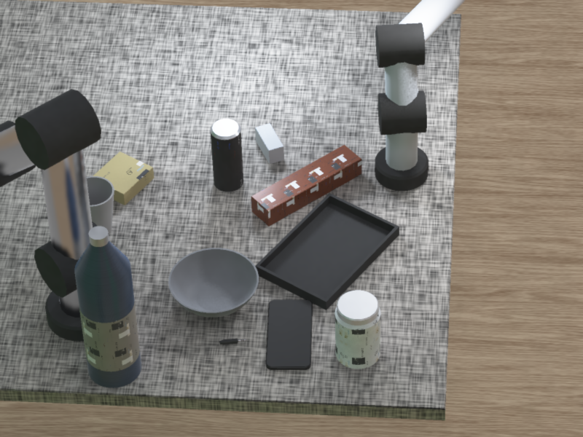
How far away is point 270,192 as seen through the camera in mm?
3838

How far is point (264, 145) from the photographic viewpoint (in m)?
3.937

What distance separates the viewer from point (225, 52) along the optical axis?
4171mm

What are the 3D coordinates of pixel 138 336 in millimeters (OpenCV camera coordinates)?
(-247, 190, 3550)

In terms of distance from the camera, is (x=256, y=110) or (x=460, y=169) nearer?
(x=256, y=110)

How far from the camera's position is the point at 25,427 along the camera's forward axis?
4.605m

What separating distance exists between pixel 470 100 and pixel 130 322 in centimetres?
199.0

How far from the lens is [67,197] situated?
135.76 inches

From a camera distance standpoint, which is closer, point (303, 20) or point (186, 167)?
point (186, 167)

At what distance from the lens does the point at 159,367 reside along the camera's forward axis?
3.604 meters

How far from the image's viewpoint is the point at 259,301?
3704mm

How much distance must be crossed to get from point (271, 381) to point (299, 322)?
13.1 cm

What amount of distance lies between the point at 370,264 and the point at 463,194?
1.349m

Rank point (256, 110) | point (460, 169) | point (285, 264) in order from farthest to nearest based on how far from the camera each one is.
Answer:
1. point (460, 169)
2. point (256, 110)
3. point (285, 264)

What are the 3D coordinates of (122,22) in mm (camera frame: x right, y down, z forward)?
(-325, -378, 4244)

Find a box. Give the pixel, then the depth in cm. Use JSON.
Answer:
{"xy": [270, 143], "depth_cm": 393.5}

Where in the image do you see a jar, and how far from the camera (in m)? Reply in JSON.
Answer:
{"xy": [358, 329], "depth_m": 3.517}

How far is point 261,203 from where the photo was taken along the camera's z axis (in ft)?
12.529

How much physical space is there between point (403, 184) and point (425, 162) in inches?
2.31
